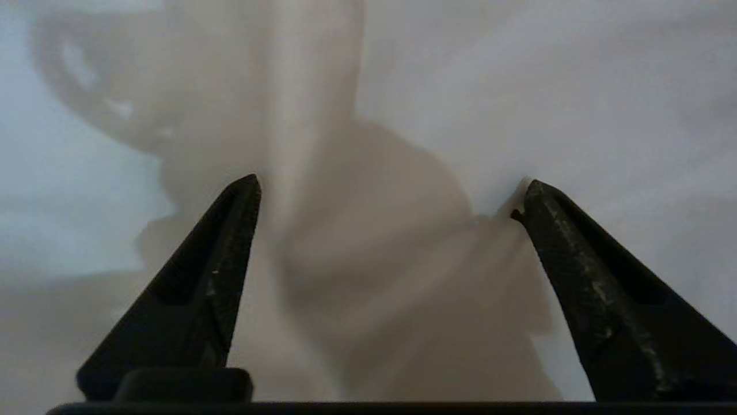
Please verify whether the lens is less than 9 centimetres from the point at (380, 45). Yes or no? No
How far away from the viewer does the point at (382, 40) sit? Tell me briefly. Estimated at 12 centimetres.
